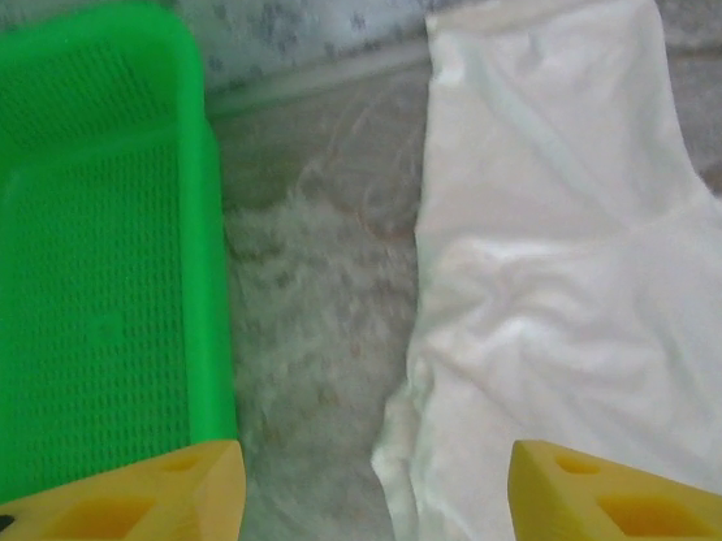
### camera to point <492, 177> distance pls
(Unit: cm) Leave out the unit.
34.2

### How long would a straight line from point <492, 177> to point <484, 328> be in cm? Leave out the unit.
10.2

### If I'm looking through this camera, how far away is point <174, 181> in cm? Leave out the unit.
39.4

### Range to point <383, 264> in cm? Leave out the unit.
34.5

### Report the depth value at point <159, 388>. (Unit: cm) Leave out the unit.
35.3

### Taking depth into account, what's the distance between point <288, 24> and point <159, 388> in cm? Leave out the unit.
27.5

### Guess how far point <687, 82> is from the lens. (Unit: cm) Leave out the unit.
32.8

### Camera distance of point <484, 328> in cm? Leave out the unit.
31.9

